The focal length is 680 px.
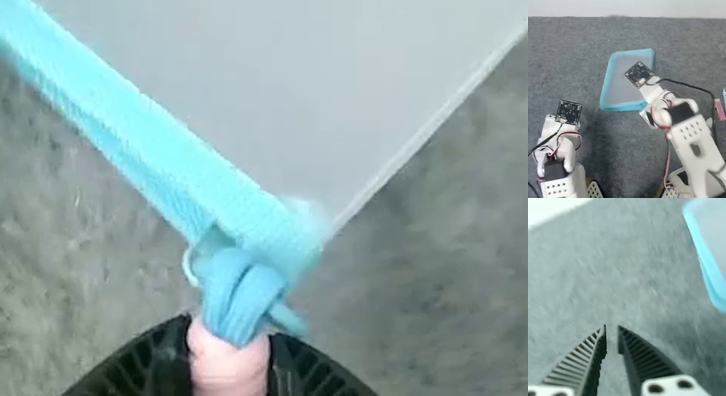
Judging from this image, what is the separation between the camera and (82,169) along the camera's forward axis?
0.213 metres

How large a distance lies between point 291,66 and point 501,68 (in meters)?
0.072

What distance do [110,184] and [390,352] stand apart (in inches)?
4.22

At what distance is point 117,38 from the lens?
0.701 ft

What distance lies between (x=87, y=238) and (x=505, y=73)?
0.149 meters

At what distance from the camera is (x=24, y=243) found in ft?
0.688

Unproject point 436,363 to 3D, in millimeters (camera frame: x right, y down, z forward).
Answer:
(58, 56, 228)

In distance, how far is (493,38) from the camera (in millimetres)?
233

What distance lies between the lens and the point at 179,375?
11.3 cm

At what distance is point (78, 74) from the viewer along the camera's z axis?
15.5 cm

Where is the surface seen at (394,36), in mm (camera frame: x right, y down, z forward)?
(43, -53, 227)

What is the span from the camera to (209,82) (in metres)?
0.217

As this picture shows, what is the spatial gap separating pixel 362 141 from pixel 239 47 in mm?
50

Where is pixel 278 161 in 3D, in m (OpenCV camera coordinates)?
(0.005, -0.012, 0.220)

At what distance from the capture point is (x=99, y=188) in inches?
8.40

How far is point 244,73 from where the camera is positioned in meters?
0.219
